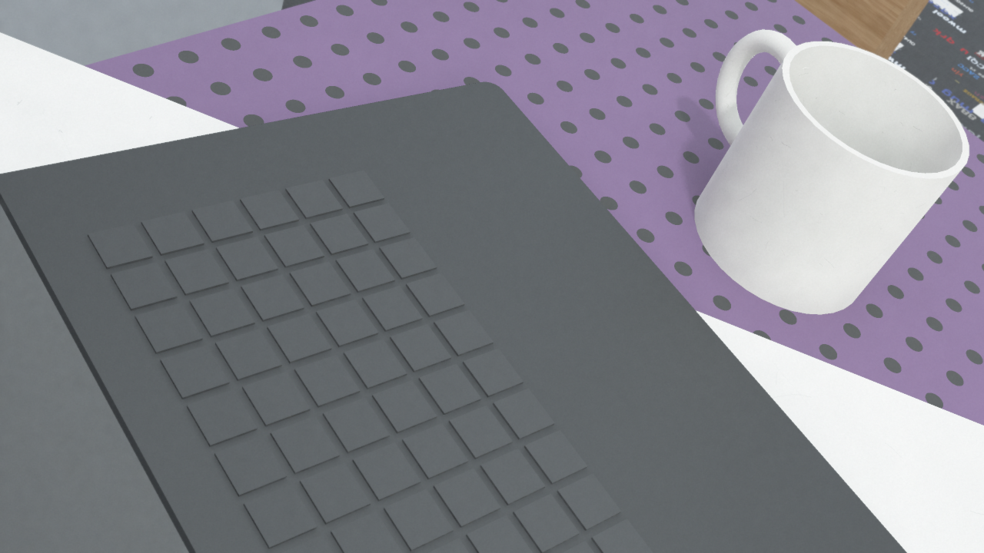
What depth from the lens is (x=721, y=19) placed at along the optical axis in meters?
0.652

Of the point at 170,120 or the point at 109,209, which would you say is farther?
the point at 170,120

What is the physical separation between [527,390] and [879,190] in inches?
6.44

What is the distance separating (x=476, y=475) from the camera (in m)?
0.369

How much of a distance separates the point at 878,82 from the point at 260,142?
26.9cm

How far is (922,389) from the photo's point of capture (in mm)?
489

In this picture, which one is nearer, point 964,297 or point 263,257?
point 263,257

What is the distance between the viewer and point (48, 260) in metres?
0.375

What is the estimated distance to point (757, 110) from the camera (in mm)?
480

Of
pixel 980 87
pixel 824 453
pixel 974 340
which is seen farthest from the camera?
pixel 980 87

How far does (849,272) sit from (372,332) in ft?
0.691

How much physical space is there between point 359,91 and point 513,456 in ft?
0.657

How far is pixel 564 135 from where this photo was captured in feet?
1.740

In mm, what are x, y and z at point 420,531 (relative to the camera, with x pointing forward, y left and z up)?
(349, 22, -78)

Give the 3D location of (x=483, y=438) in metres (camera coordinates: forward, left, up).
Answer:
(0.380, 0.003, -0.054)

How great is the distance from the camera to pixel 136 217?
399 mm

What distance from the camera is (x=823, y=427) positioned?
1.490ft

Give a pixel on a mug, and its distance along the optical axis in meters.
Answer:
(814, 187), 0.455 meters
